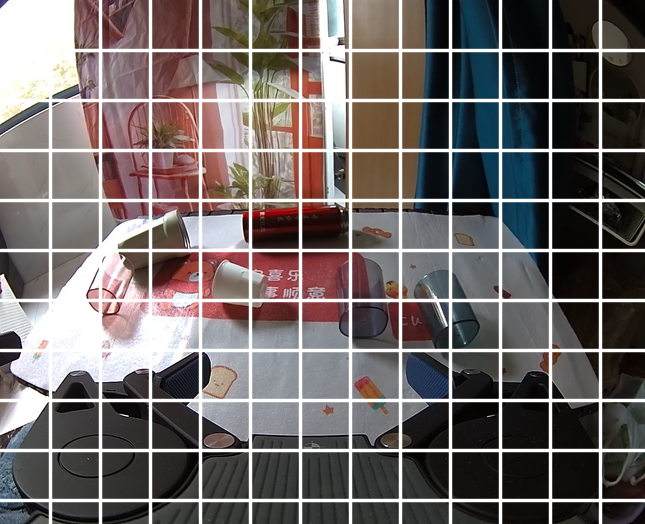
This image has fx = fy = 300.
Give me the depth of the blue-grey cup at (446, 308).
Looks like 345mm.

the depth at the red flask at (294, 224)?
The depth is 541mm.

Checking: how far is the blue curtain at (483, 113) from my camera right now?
The blue curtain at (483, 113) sits about 461mm away.

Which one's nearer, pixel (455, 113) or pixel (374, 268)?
Pixel (374, 268) sits closer.

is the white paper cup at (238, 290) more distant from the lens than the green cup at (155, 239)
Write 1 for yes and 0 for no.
0

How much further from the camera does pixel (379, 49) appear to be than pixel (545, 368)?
Depth difference is 297mm.

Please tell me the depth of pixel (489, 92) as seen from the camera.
416mm or so.

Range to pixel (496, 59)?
Pixel (496, 59) sits about 344mm away.

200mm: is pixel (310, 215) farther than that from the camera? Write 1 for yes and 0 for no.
1

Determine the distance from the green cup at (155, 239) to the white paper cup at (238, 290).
It comes to 217mm.

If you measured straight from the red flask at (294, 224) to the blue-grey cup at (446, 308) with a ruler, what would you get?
My estimate is 311mm.

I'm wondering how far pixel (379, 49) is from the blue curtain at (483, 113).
It comes to 357mm.

